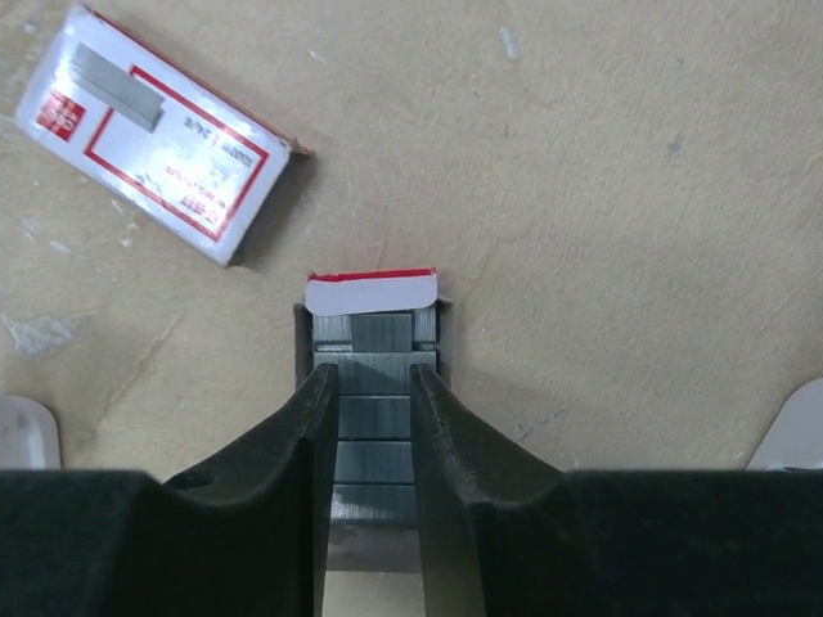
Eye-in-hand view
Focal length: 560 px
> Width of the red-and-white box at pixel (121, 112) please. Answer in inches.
1.4 inches
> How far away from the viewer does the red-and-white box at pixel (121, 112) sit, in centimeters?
14.4 centimeters
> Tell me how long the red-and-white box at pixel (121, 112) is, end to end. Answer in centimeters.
6.9 centimeters
